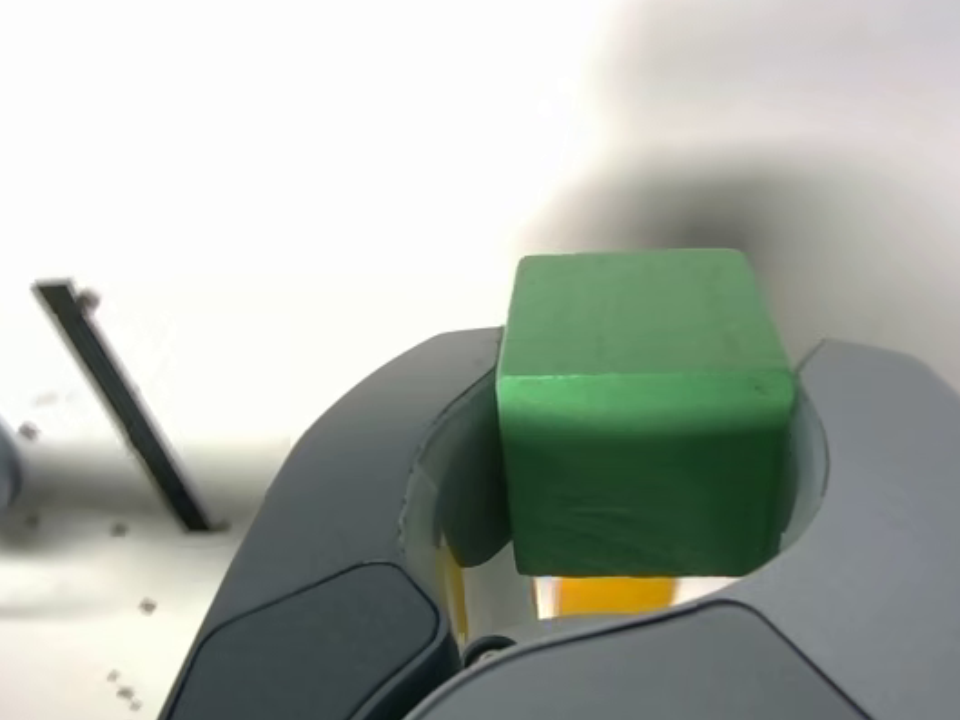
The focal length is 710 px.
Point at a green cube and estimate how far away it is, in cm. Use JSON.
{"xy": [645, 387], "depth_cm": 9.2}
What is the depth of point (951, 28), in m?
0.199
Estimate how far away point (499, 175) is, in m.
0.241
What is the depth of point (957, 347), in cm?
25.6
